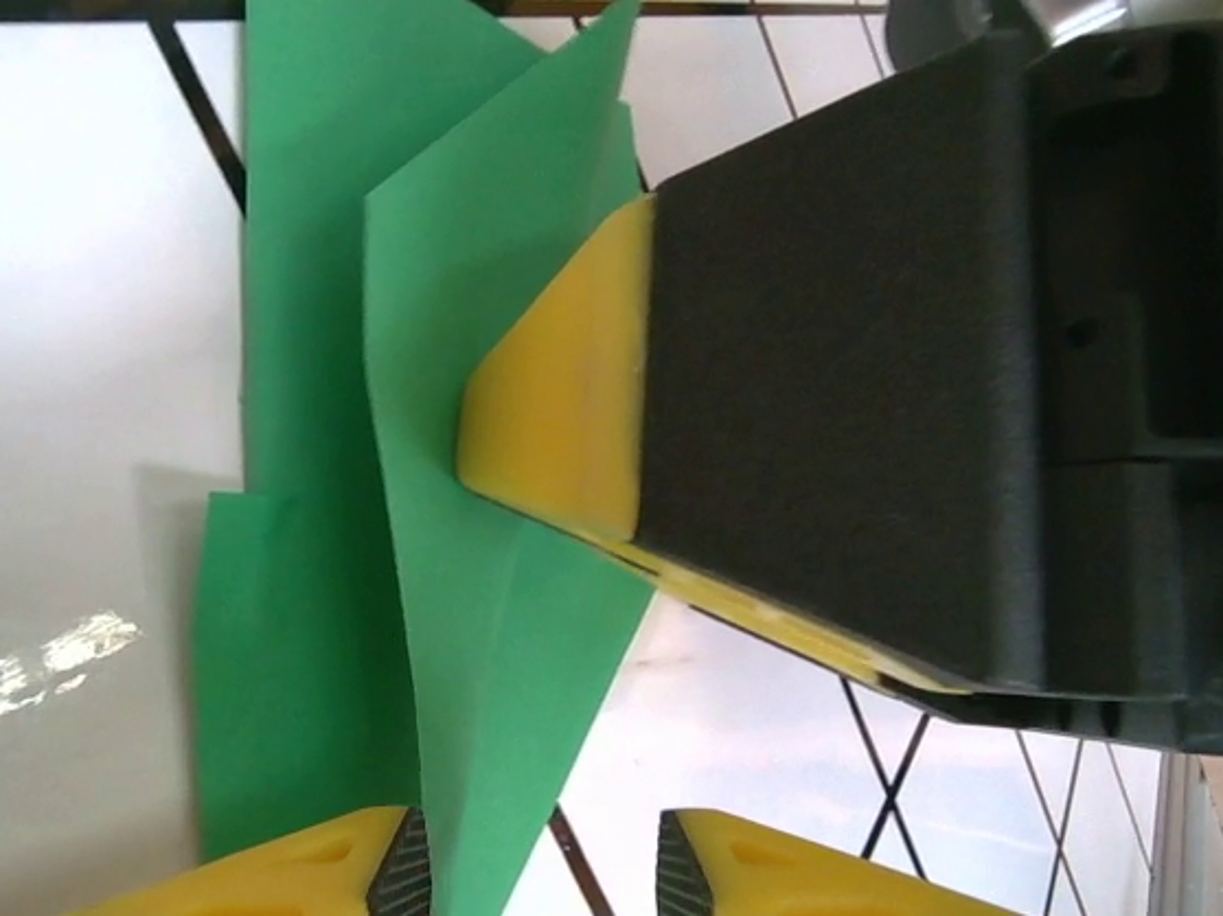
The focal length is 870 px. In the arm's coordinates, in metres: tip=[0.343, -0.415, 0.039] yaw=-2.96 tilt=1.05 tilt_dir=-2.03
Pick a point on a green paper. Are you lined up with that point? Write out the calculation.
Green paper: pixel (522, 619)
Going straight down, the gripper lands at: (385, 840)
Offset right in the picture ≈ 0.022 m
Offset up in the picture ≈ 0.033 m
Picture right, in the arm's axes = (cos(yaw), sin(yaw)) = (cos(-2.96), sin(-2.96)) = (-0.984, -0.181)
Picture up, in the arm's axes = (-sin(yaw), cos(yaw)) = (0.181, -0.984)
Move = offset right × picture right + offset up × picture up = 0.022 × (-0.984, -0.181) + 0.033 × (0.181, -0.984) = (-0.016, -0.036) m
Goal = tip + move = (0.343, -0.415) + (-0.016, -0.036) = (0.327, -0.451) m
Length of the move = √((-0.016)² + (-0.036)²) = 0.039 m
Lined up (within 0.02 m)? 0.039 ≥ 0.02, so no
